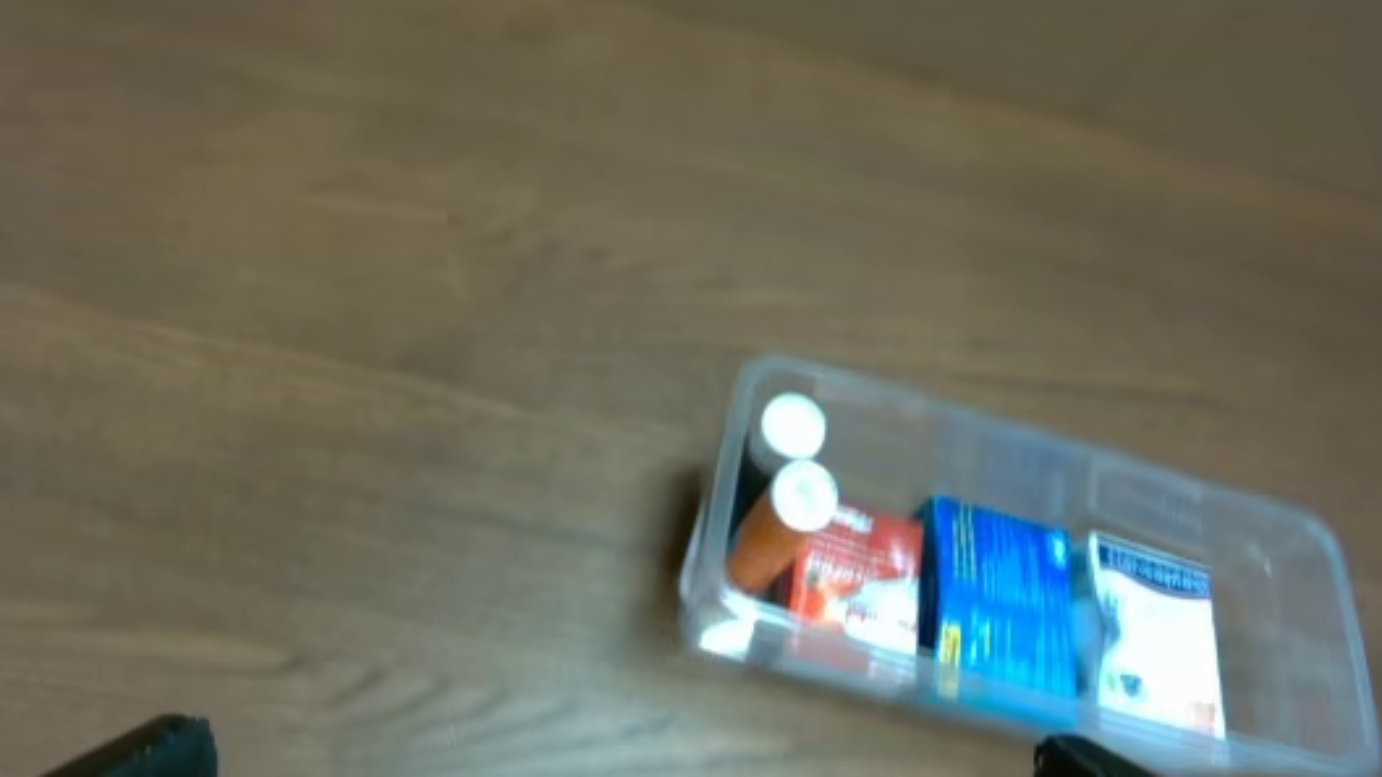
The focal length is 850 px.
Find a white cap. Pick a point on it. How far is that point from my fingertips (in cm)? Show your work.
Where the fingertips would meet: at (609, 765), depth ~ 9.5 cm
White cap: at (804, 485), depth ~ 35.6 cm
Ahead = object depth - fingertip depth = 35.6 - 9.5 = 26.1 cm
Right of the fingertips ~ 7.9 cm
Down from the fingertips ~ -2.5 cm
Straight-line distance = sqrt(ahead**2 + right**2 + down**2) = sqrt(26.1**2 + 7.9**2 + (-2.5)**2) = 27.4 cm
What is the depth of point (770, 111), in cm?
62.3
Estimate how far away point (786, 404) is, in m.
0.38
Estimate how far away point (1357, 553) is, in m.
0.55
